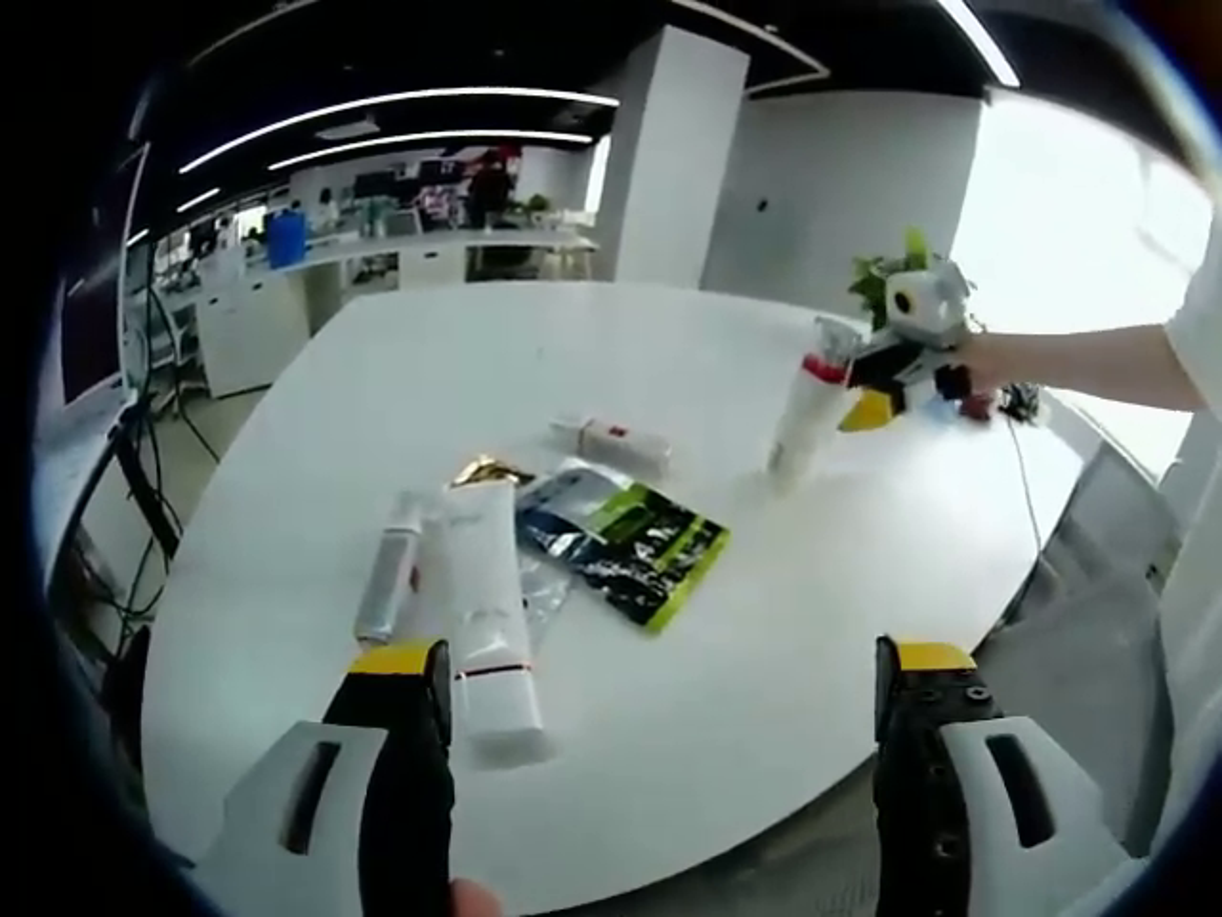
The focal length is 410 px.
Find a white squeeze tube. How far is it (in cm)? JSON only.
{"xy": [499, 715], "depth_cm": 15.5}
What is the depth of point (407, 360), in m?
0.494
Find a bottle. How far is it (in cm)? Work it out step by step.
Location: (634, 449)
Endpoints: (553, 429), (670, 459)
Size in the image = √((670 − 553)² + (459 − 429)²) = 121 px
True size ≈ 11.5 cm
Depth = focal length × true size / size in the image = 410 × 11.5 / 121 = 39.0 cm
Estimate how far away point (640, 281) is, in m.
2.689
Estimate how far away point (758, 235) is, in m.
2.820
